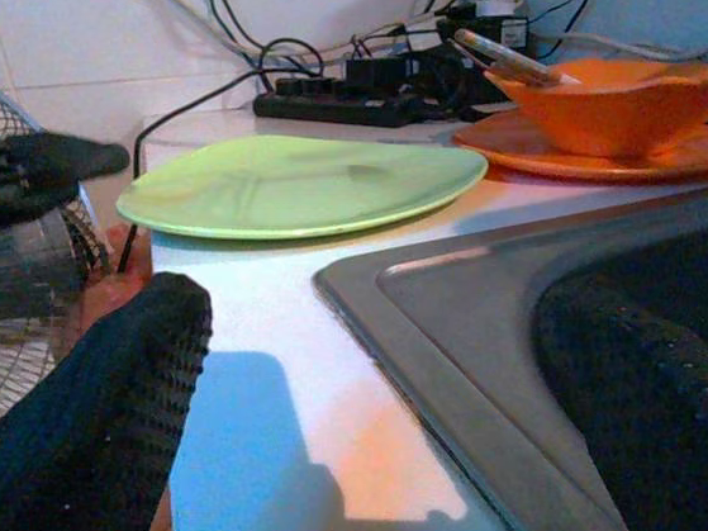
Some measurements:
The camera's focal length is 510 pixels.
1. What's the range from the camera to the spot at (x=626, y=467)? In cm, please. Leave out the unit.
7.7
2. The spot at (x=630, y=138) is it farther from camera than the spot at (x=435, y=333)?
Yes
3. Could you check which is nearer to the camera, the spot at (x=698, y=373) or the spot at (x=380, y=388)?
spot at (x=698, y=373)
4. Next: the spot at (x=32, y=455) or the spot at (x=417, y=312), which is closer to the camera?
spot at (x=32, y=455)
